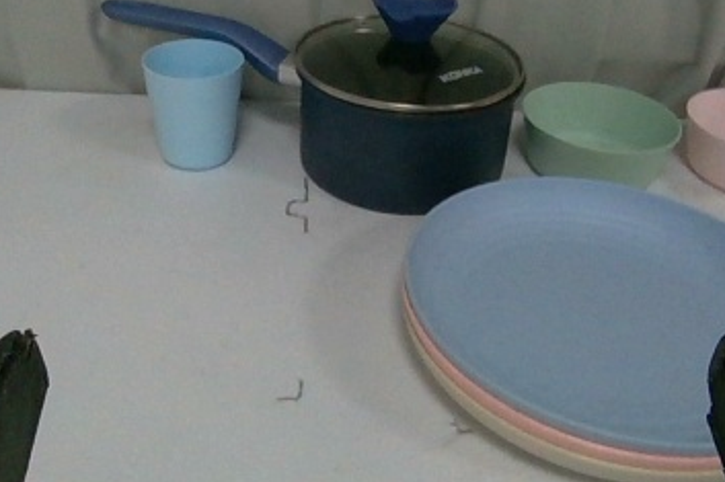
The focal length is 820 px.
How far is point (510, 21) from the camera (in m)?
0.669
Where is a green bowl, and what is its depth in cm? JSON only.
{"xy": [611, 130], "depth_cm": 67.2}
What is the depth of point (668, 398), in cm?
42.3
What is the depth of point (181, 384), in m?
0.440
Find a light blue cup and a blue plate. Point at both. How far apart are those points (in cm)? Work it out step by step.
Light blue cup: at (210, 115), depth ≈ 60.6 cm
Blue plate: at (584, 298), depth ≈ 48.8 cm
Offset in the image plane ≈ 26.1 cm
Depth offset = 60.6 − 48.8 = 11.8 cm
Straight-line distance = √(offset in the image plane² + depth offset²) = √(26.1² + 11.8²) = 28.6 cm
